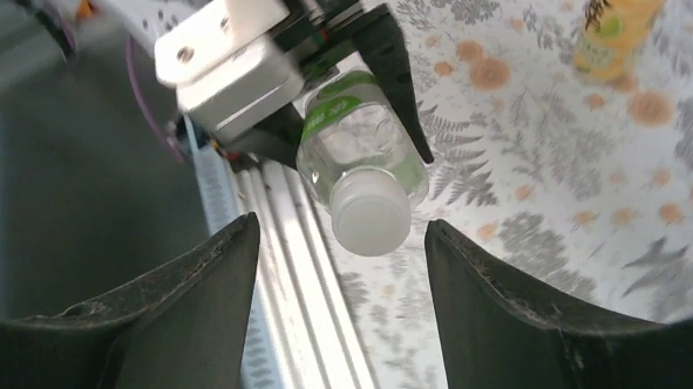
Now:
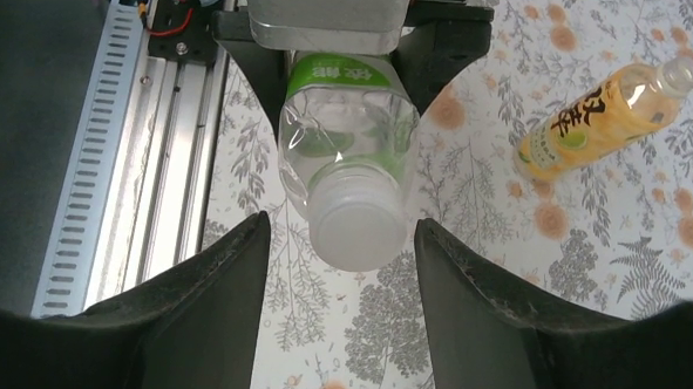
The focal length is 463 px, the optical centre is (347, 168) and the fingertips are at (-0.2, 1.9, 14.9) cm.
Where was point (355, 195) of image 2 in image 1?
[352, 194]
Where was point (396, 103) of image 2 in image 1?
[369, 112]
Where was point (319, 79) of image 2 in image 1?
[310, 130]
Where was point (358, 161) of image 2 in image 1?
[355, 168]
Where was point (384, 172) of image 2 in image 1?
[375, 168]
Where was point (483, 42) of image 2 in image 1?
[392, 31]
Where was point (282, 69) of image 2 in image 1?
[288, 138]
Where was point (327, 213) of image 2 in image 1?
[339, 216]
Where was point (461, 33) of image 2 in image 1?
[372, 35]
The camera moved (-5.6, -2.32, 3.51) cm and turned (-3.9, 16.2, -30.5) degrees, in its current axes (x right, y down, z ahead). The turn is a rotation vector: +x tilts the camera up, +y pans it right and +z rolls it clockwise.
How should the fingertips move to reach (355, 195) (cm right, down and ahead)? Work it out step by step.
In image 1: (352, 194)
Lens distortion: small
Without the rotation = (352, 194) rotated by (3.9, -16.2, 30.5) degrees = (218, 128)
Parallax in x = 218 − 355 = -137 px
Pixels from centre = 218 − 347 = -129 px
Depth = (focal length × move right − pixels from centre × move ahead) / parallax = (463 × (-5.6) − (-129) × 3.51) / (-137) = (-2592.8 − (-452.79)) / (-137) = -2140.01 / (-137) = 15.6 cm
Right of the camera = (x − centre x) × depth / focal length = (355 − 347) × 15.6 / 463 = 0.3 cm
Down from the camera = (y − centre y) × depth / focal length = (195 − 168) × 15.6 / 463 = 0.9 cm
From the fingertips = (right, down, depth) − fingertips = (0.3, 0.9, 15.6) − (-0.2, 1.9, 14.9) = (0.5, -1.0, 0.7) cm
If I closed now, would that point be between the fingertips? maybe
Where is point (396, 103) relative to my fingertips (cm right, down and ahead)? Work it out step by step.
In image 1: (369, 112)
Lens distortion: small
Without the rotation = (369, 112) rotated by (3.9, -16.2, 30.5) degrees = (277, 64)
Parallax in x = 277 − 396 = -119 px
Pixels from centre = 277 − 347 = -70 px
Depth = (focal length × move right − pixels from centre × move ahead) / parallax = (463 × (-5.6) − (-70) × 3.51) / (-119) = (-2592.8 − (-245.7)) / (-119) = -2347.1 / (-119) = 19.7 cm
Right of the camera = (x − centre x) × depth / focal length = (396 − 347) × 19.7 / 463 = 2.1 cm
Down from the camera = (y − centre y) × depth / focal length = (103 − 168) × 19.7 / 463 = -2.8 cm
From the fingertips = (right, down, depth) − fingertips = (2.1, -2.8, 19.7) − (-0.2, 1.9, 14.9) = (2.3, -4.7, 4.8) cm
If I closed now, would that point be between the fingertips? no
